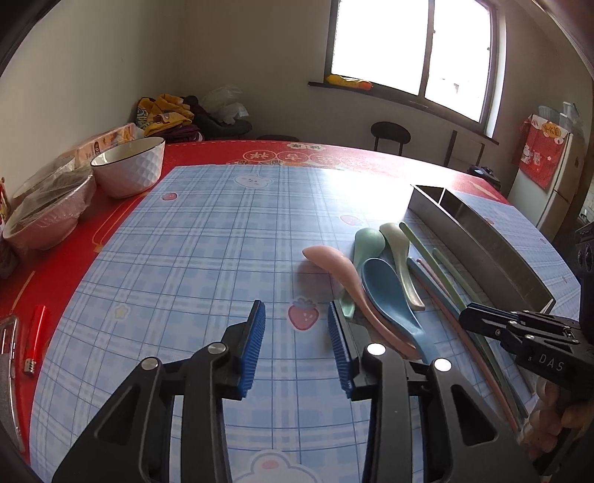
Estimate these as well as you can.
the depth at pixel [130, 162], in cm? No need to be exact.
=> 26cm
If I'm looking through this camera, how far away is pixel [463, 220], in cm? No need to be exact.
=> 31cm
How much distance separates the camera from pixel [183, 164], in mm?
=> 419mm
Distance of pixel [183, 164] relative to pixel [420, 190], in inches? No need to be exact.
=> 18in
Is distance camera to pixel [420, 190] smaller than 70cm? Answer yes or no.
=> Yes
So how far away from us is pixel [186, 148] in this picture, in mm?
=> 512mm
